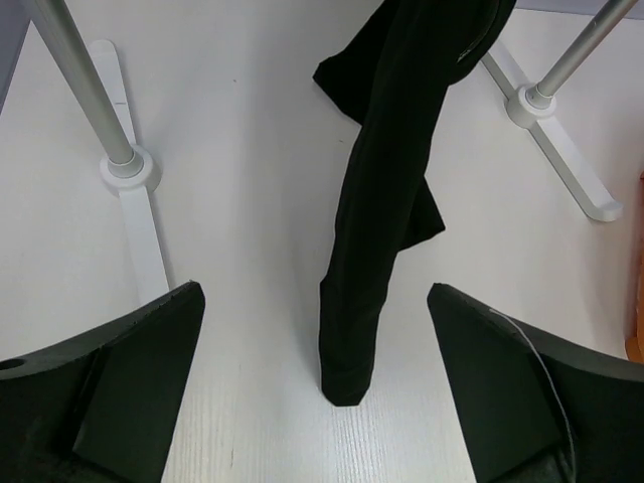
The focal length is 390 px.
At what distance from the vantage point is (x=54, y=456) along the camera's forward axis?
69 millimetres

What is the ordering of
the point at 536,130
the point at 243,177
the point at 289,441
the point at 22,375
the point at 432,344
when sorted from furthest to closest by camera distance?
the point at 536,130, the point at 243,177, the point at 432,344, the point at 289,441, the point at 22,375

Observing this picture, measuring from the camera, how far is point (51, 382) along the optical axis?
0.220 ft

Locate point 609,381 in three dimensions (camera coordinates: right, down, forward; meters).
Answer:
(0.045, 0.022, 0.061)

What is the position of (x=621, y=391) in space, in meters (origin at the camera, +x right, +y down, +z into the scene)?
(0.044, 0.021, 0.057)

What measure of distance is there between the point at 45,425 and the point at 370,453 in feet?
1.172

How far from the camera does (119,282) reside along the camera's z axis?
1.299 feet

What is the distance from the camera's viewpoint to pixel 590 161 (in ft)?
1.738

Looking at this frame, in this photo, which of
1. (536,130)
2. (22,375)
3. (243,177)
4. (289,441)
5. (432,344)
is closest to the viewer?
(22,375)

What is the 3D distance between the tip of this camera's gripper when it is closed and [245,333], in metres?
0.267

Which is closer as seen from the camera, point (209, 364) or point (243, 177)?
point (209, 364)

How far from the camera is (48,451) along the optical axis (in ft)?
0.222

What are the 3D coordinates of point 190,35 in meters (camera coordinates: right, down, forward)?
(-0.181, -0.285, 0.528)

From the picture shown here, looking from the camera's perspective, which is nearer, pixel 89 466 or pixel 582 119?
pixel 89 466

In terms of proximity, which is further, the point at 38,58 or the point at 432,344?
the point at 38,58

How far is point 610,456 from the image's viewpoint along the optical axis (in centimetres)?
6.2

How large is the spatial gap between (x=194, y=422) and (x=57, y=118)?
0.382 m

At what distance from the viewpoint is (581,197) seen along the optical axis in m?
0.495

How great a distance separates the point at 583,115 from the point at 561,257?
237mm

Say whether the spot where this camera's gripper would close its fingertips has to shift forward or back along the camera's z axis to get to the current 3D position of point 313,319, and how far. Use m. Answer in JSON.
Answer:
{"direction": "forward", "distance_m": 0.259}

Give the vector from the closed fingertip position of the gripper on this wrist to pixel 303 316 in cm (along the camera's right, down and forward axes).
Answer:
(-1.9, 5.5, 25.8)

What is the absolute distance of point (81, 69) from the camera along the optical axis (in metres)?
0.291

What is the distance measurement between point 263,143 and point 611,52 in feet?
1.895

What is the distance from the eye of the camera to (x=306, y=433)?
14.49 inches

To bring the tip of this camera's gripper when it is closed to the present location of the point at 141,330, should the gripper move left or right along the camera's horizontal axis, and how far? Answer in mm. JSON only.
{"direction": "left", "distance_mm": 44}

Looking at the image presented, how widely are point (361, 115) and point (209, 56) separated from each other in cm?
21.8

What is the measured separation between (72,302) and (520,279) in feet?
1.583
